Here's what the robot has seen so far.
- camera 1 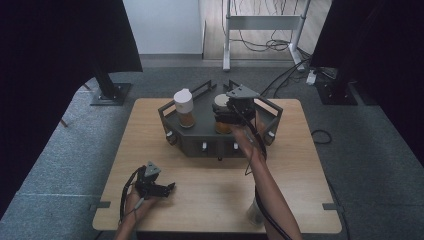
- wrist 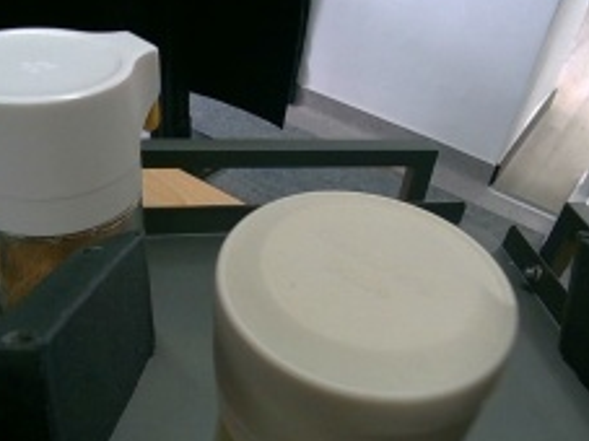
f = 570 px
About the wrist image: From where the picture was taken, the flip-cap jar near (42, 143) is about 152 millimetres away.
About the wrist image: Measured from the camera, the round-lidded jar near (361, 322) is 87 millimetres away.
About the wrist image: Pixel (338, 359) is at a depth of 82 millimetres.
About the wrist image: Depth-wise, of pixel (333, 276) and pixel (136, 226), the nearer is pixel (333, 276).
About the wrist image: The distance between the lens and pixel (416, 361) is 82 millimetres.
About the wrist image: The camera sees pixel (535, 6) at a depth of 1624 millimetres.
